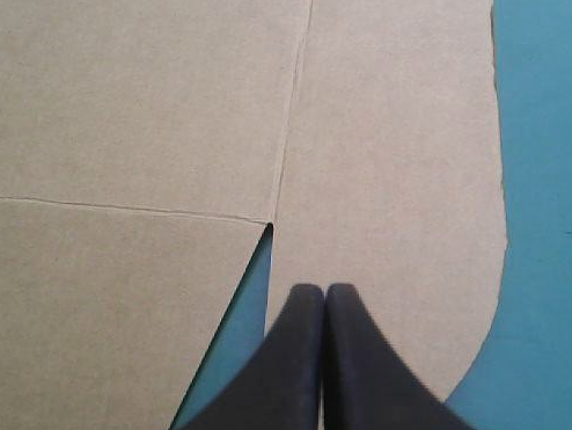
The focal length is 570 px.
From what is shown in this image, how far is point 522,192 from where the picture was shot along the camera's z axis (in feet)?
0.807

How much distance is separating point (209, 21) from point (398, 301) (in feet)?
0.542

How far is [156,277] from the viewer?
23.8 cm

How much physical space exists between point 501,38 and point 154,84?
0.171 m

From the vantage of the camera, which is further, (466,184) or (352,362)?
(466,184)

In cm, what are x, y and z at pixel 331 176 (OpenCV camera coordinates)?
(2.0, -1.7, 25.2)

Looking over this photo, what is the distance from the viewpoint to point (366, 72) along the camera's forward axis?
10.68 inches

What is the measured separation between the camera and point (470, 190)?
9.69 inches

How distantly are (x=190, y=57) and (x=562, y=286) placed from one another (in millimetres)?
196

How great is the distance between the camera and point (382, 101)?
0.265m

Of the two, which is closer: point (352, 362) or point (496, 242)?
point (352, 362)

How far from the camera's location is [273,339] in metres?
0.096

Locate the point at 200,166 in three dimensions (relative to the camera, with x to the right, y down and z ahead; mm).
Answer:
(-38, -22, 256)

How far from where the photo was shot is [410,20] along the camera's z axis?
28.1 cm

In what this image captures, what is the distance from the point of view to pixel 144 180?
25.4 centimetres

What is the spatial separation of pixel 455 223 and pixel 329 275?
0.059 metres

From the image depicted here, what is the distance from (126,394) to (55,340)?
3.6 centimetres

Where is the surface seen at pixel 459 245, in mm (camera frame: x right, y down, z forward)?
(73, 13, 238)

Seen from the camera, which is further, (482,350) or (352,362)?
(482,350)

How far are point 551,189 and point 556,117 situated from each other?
0.122 ft

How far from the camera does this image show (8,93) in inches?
10.79
